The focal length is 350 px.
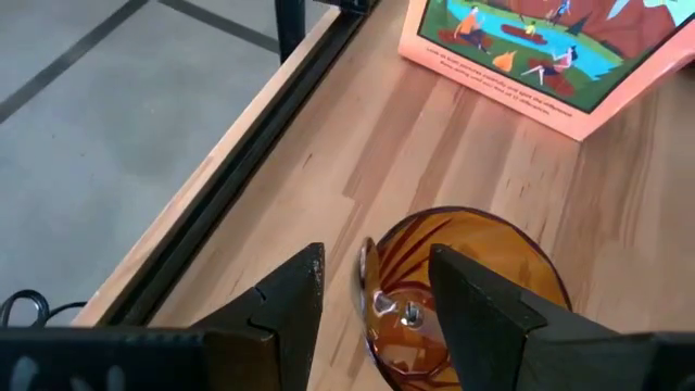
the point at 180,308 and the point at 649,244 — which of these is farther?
the point at 649,244

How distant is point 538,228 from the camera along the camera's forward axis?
0.287 meters

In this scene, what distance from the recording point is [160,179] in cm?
122.7

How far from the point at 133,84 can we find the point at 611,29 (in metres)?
1.601

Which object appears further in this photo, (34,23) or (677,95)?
(34,23)

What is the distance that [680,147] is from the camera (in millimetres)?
334

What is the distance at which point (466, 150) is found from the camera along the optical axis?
31.6 centimetres

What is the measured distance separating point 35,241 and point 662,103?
154.4 cm

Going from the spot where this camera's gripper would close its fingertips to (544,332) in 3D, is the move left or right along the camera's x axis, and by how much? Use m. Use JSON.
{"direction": "right", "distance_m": 0.022}

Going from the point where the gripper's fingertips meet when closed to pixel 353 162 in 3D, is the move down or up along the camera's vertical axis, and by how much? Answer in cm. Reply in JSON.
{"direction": "up", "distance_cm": 5.0}

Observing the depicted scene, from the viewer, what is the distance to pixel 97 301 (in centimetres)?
23.6

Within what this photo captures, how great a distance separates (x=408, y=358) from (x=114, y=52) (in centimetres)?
179.8

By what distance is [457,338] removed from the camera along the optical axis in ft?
0.279

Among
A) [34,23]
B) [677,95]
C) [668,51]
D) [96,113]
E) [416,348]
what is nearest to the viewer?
[416,348]

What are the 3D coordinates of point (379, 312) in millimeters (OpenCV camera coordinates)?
(12, 47, 145)

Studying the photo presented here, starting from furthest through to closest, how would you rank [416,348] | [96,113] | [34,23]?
[34,23] > [96,113] > [416,348]

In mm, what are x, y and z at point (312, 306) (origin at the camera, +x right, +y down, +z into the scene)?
(-9, 26, 85)

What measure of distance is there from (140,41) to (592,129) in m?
1.744

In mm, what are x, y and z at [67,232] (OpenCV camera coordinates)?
(-915, 111, 1129)

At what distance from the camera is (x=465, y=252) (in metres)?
0.171

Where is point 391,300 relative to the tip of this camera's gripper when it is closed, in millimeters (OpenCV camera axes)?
(8, 25, 43)

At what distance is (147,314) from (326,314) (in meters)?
0.123

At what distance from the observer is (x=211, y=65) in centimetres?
146.3

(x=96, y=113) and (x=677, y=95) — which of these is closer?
(x=677, y=95)

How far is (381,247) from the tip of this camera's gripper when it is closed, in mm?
47

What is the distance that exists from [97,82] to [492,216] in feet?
5.591

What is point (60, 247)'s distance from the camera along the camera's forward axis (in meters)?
1.109
